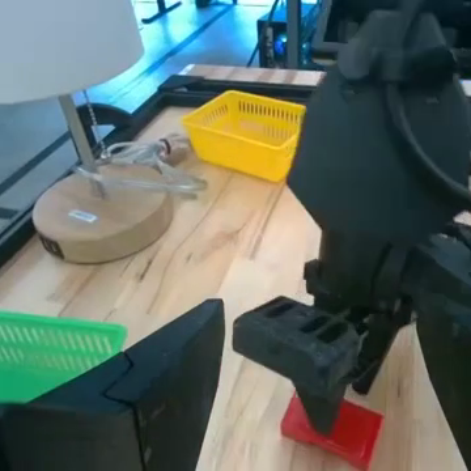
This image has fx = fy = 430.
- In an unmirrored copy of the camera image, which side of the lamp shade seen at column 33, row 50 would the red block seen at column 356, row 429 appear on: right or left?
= right
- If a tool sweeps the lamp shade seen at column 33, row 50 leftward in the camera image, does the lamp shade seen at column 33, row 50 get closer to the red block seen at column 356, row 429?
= no
